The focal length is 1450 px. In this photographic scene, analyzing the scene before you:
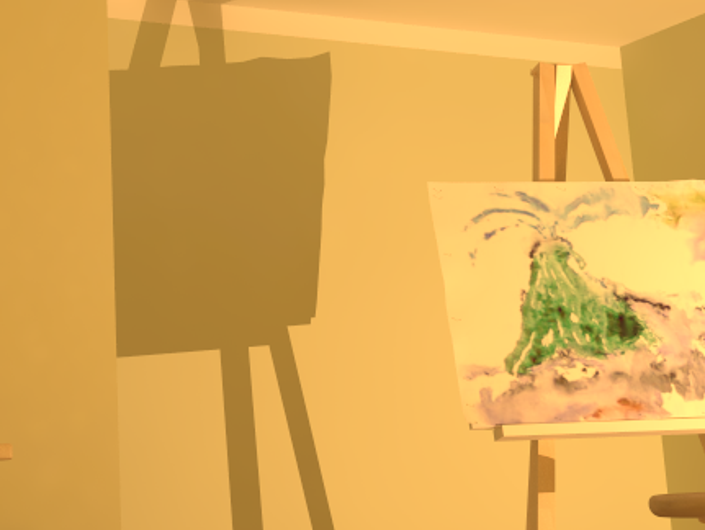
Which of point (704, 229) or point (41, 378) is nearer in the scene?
point (41, 378)

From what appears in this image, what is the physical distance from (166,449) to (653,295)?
6.00ft

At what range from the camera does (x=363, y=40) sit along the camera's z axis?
5.83 metres

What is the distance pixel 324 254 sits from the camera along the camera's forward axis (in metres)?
5.60

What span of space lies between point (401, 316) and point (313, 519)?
864mm

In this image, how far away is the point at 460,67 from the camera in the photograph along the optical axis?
6062 mm

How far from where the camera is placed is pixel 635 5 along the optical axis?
5.92 m

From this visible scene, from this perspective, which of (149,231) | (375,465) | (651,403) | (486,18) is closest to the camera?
(651,403)

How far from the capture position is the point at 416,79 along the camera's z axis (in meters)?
5.94

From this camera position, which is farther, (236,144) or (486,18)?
(486,18)

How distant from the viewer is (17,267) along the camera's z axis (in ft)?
11.5

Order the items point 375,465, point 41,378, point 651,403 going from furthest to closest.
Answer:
point 375,465 > point 651,403 > point 41,378

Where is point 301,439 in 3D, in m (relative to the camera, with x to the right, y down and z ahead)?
(-0.19, 0.64, 5.43)

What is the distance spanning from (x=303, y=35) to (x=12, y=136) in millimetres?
2325

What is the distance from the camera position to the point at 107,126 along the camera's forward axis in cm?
368

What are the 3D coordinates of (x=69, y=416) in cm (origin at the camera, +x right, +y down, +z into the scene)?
(-69, 37, 352)

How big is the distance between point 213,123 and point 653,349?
197cm

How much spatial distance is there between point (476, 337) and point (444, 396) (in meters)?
1.71

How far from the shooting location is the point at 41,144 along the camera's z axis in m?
3.58

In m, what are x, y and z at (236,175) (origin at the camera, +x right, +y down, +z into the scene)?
(-0.44, -0.33, 5.45)

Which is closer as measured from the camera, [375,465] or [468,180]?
[375,465]

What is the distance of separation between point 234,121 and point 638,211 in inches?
67.9

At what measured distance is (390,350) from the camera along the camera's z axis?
5.68 m
